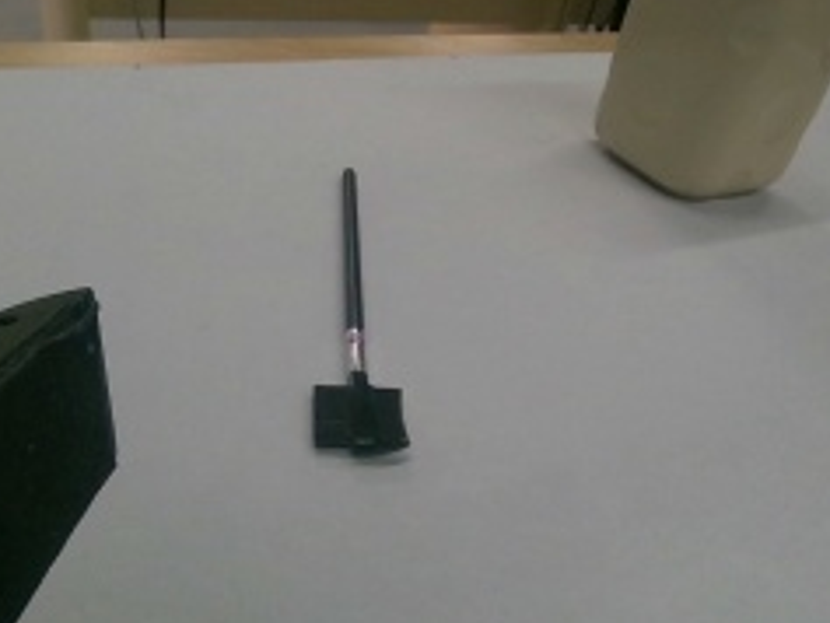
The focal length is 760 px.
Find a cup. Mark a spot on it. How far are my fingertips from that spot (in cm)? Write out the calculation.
Where the fingertips would meet: pixel (475, 351), depth: about 11.2 cm
Cup: pixel (747, 5), depth: about 30.9 cm
Ahead = object depth - fingertip depth = 30.9 - 11.2 = 19.7 cm
Right of the fingertips: about 13.1 cm
Down from the fingertips: about -13.0 cm
Distance = sqrt(ahead^2 + right^2 + down^2) = sqrt(19.7^2 + 13.1^2 + (-13.0)^2) = 27.0 cm
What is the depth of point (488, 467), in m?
0.208
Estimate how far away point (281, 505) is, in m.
0.187
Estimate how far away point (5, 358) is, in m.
0.075
